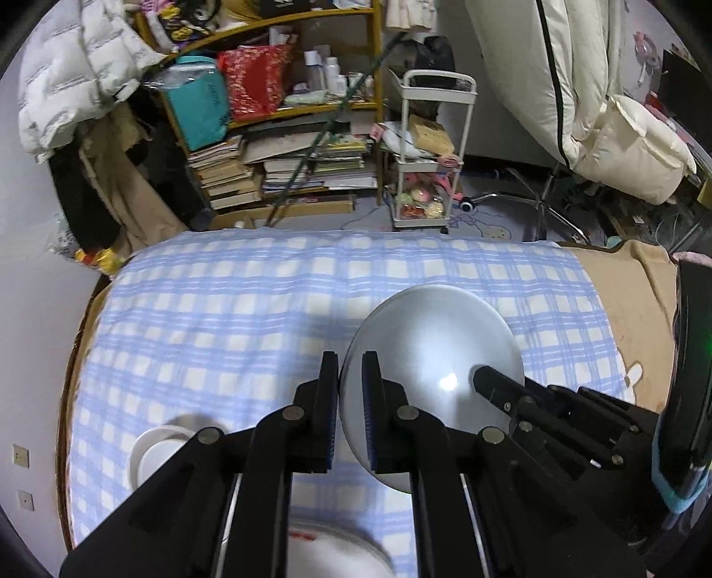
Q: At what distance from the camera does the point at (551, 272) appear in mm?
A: 348 mm
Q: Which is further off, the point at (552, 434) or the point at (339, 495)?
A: The point at (339, 495)
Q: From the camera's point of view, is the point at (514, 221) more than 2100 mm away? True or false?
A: False
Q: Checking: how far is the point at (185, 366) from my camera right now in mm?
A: 295 mm
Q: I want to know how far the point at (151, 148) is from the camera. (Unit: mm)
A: 706 mm
